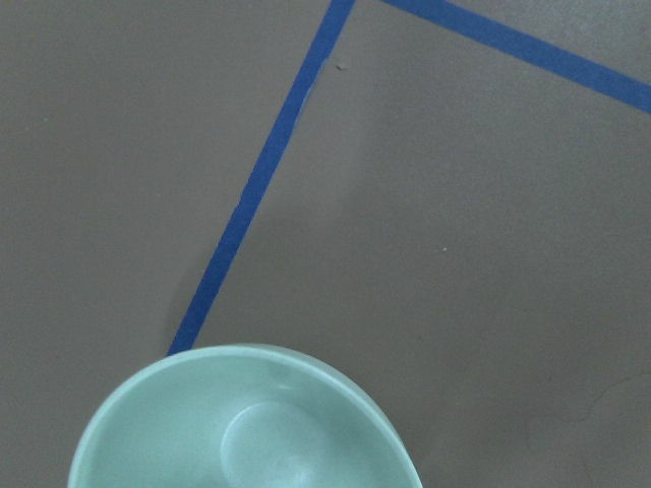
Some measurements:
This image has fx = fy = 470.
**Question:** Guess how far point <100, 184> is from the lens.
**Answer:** Point <100, 184> sits about 22.6 cm away.

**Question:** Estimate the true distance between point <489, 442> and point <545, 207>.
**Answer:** Just about 10.4 cm.

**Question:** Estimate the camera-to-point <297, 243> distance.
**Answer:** Looks like 21.2 cm.

